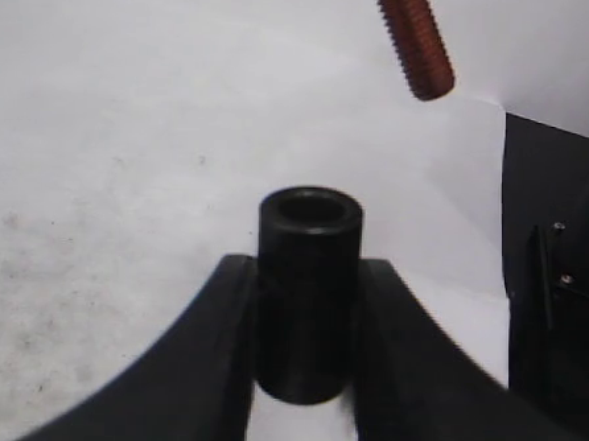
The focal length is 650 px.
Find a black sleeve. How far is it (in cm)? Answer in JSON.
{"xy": [309, 280], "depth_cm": 10.5}
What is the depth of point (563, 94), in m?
0.718
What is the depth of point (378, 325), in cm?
9.2
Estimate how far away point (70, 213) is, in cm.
44.4
